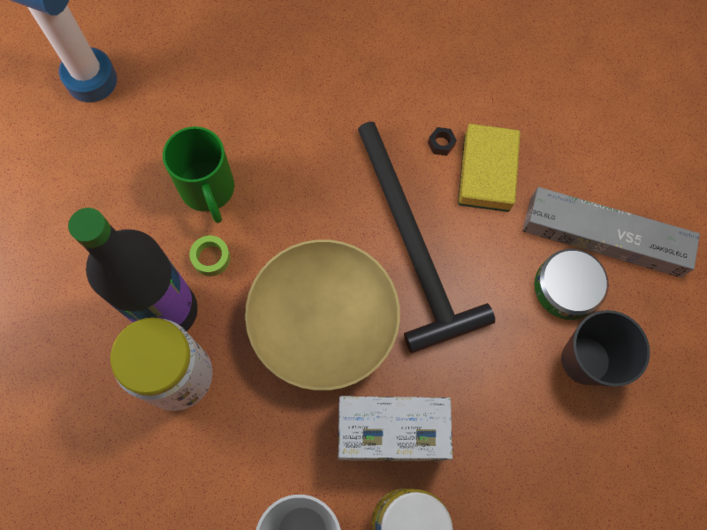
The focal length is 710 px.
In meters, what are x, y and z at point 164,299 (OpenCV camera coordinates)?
(-0.196, 0.035, 0.734)

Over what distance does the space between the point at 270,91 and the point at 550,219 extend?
0.412m

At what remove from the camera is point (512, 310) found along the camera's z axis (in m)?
0.887

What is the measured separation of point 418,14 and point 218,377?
1.906ft

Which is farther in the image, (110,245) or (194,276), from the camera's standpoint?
(194,276)

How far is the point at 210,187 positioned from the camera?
0.852 meters

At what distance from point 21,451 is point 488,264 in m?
0.605

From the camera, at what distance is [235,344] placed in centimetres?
86.3

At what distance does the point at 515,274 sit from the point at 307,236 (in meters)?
0.271

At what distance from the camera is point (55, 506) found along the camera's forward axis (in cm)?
80.2

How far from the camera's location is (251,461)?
0.823 metres

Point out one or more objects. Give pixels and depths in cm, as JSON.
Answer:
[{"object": "bowl", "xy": [323, 314], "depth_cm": 87.4}, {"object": "hammer", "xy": [420, 257], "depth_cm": 87.7}, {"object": "mug", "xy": [197, 162], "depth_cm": 92.8}, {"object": "can", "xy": [571, 283], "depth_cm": 86.3}]

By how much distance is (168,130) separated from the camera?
37.28 inches

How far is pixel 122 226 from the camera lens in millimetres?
905

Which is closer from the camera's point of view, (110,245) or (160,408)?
(110,245)

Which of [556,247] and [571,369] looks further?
[556,247]

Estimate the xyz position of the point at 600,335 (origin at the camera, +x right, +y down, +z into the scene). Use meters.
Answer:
(0.300, 0.085, 0.857)

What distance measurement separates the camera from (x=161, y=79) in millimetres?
970
